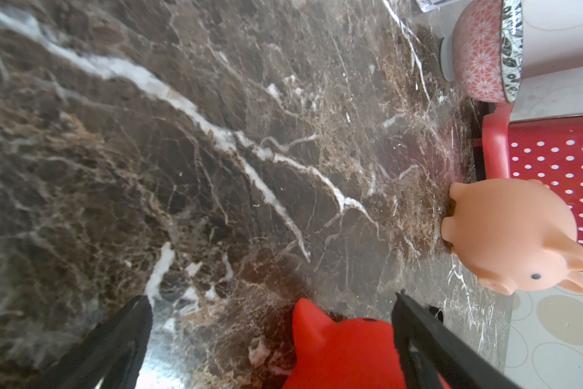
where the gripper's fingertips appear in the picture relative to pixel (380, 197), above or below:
Below
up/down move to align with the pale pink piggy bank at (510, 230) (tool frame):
7 cm down
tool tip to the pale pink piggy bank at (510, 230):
29 cm
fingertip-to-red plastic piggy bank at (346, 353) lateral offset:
4 cm to the right
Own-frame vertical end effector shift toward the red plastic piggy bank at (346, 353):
Down
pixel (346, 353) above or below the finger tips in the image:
Below
